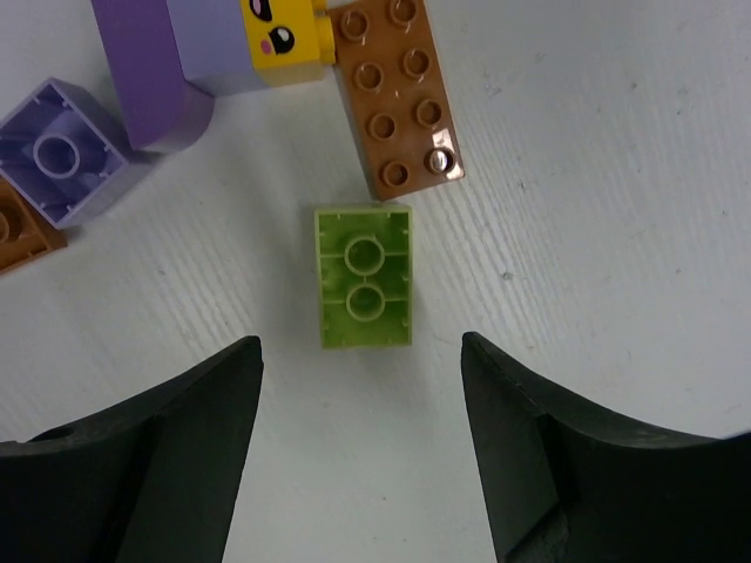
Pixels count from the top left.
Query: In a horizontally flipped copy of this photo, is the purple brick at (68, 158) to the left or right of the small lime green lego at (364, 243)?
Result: Right.
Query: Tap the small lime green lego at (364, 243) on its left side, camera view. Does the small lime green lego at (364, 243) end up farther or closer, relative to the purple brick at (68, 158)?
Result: Farther.
